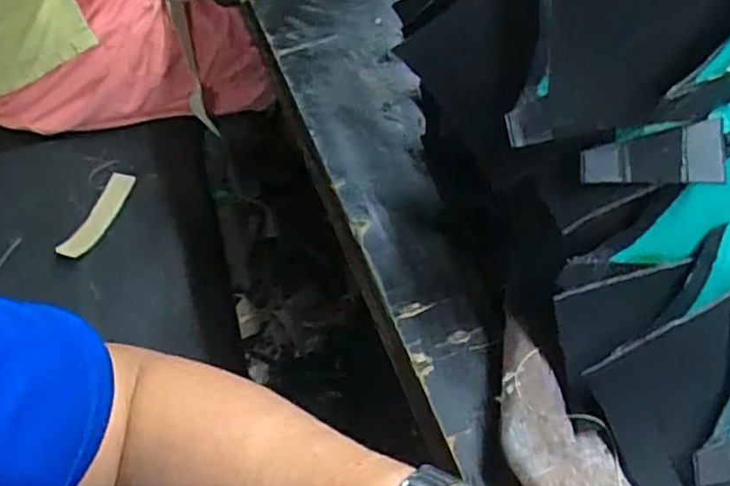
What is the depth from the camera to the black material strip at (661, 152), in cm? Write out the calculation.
Edges: (581, 156), (725, 150)
Actual span across the line of sight: about 6.7 cm
Span in pixels = sqrt((725 - 581)^2 + (156 - 150)^2) = 144 px
Focal length: about 680 px
Depth = focal length * actual span / span in pixels = 680 * 6.7 / 144 = 31.6 cm
